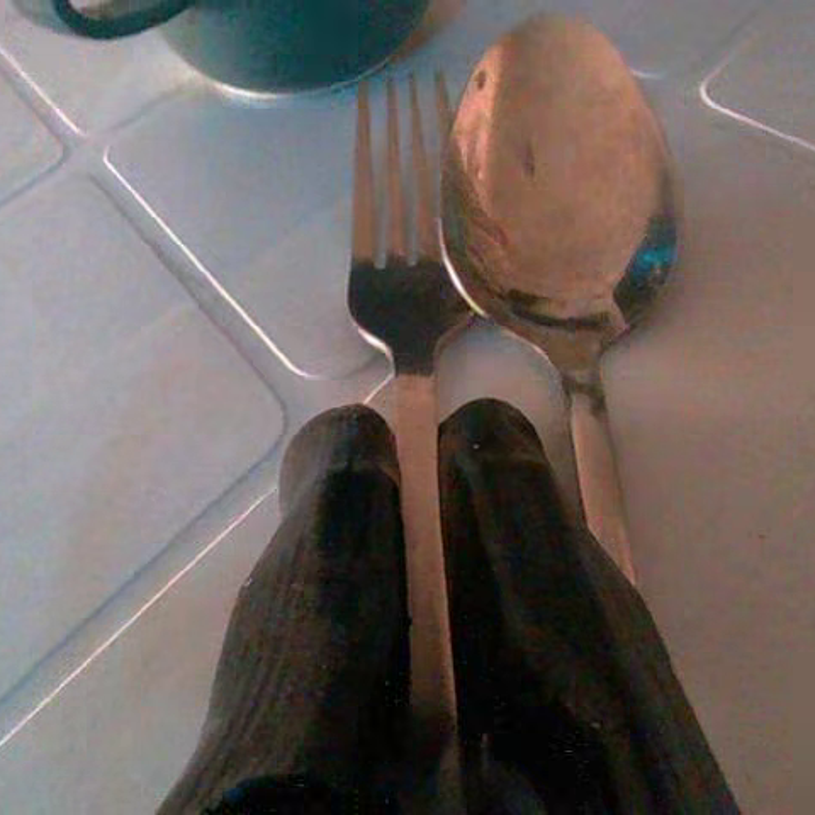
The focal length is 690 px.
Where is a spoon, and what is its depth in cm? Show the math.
Location: (556, 182)
Edge pixels: (464, 297), (654, 297)
Apparent size = 654 - 464 = 190 px
True size ≈ 3.2 cm
Distance = focal length × true size / apparent size = 690 × 3.2 / 190 = 11.6 cm
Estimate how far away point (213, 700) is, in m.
0.062
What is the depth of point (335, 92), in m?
0.166
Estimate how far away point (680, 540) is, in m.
0.099
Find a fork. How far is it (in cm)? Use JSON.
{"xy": [404, 304], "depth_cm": 11.9}
